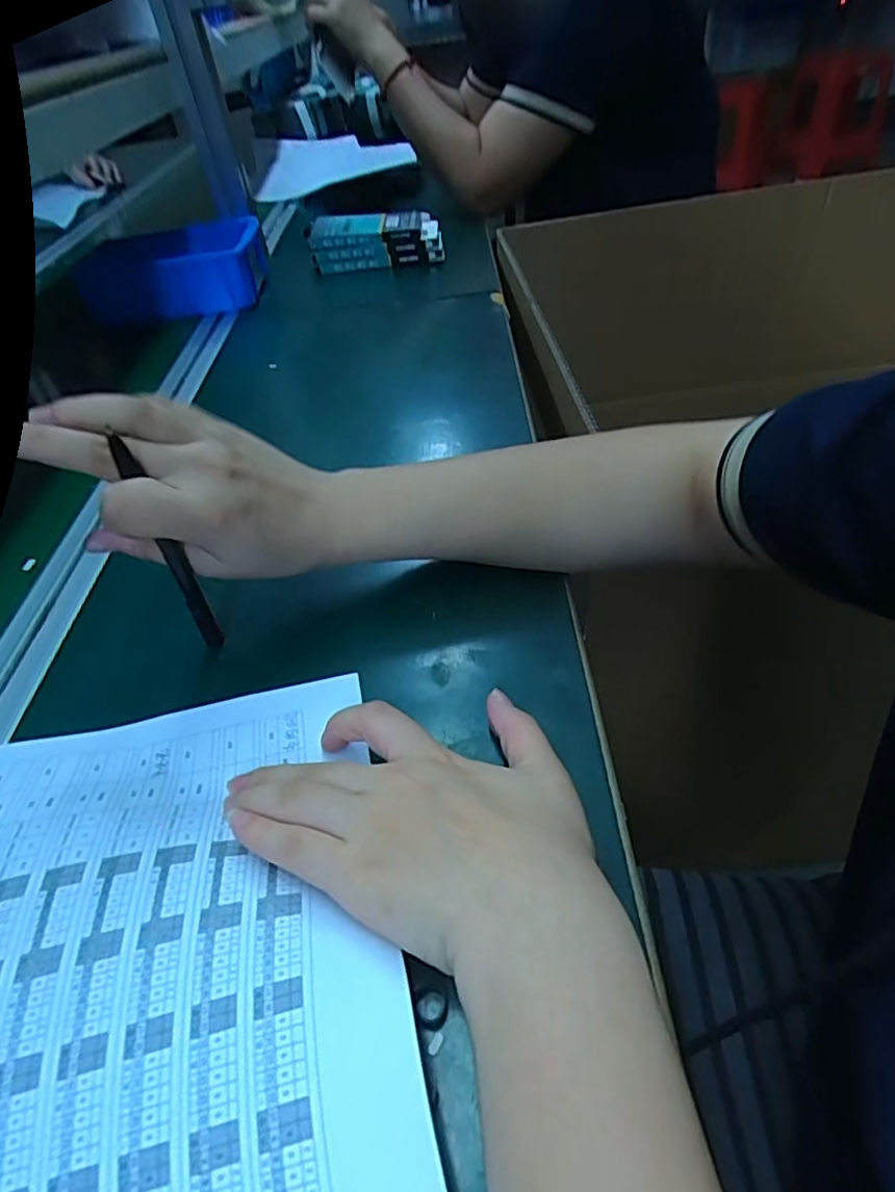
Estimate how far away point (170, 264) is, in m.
0.734
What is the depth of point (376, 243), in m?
0.783
